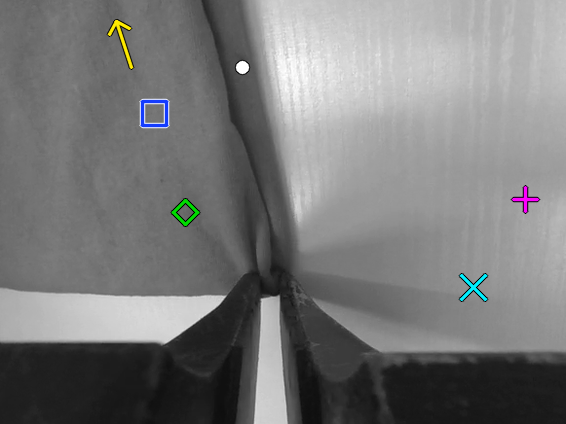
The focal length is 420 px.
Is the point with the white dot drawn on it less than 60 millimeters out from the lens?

No.

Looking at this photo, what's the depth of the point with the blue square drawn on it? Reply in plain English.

I'd estimate 137 millimeters.

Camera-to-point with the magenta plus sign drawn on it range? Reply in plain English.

Roughly 112 millimeters from the viewpoint.

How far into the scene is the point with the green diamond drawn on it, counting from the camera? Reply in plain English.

That's 147 millimeters.

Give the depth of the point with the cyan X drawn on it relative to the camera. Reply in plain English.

Looks like 126 millimeters.

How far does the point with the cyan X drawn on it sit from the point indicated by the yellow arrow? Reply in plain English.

135 millimeters

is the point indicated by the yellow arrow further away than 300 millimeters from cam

No.

